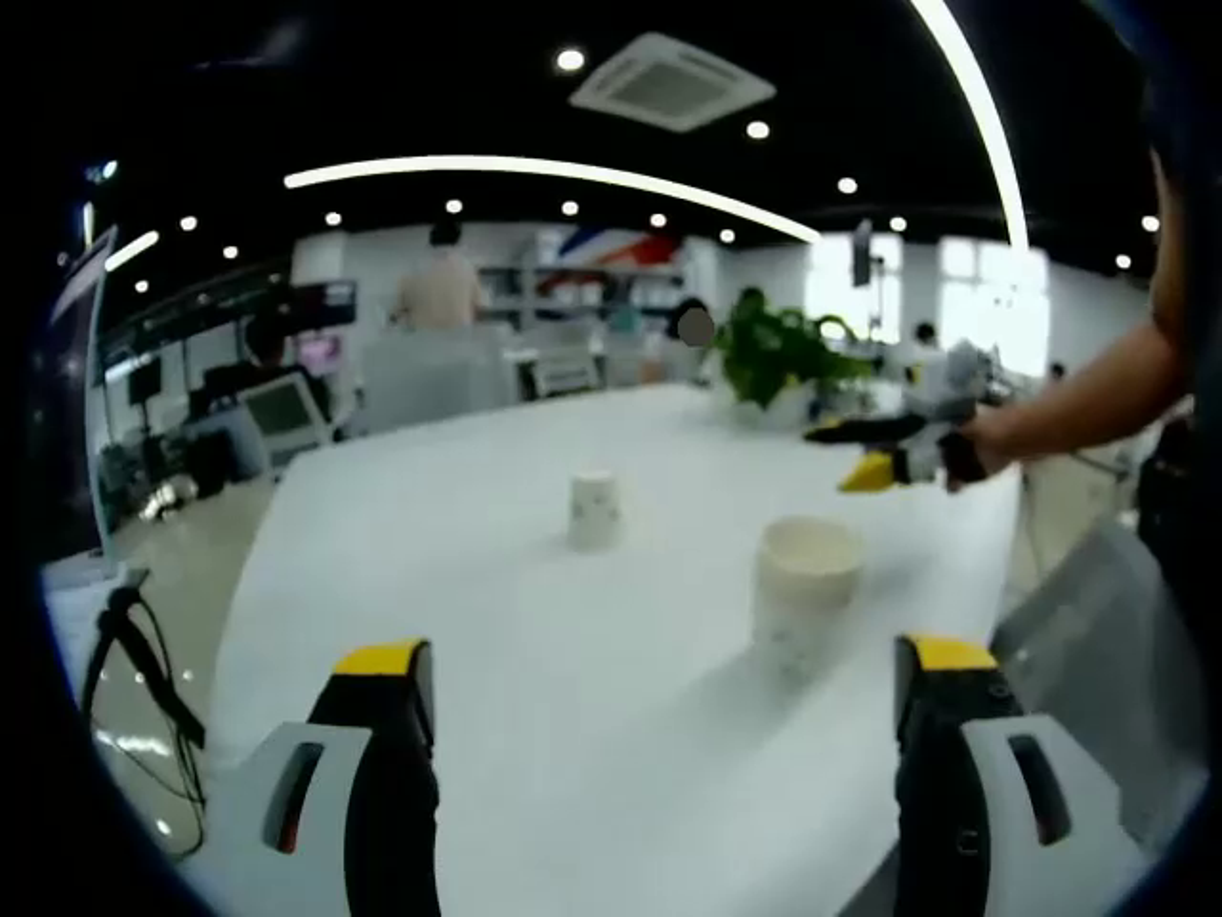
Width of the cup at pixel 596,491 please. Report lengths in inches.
2
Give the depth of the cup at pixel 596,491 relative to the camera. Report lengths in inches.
17
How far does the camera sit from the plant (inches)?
31
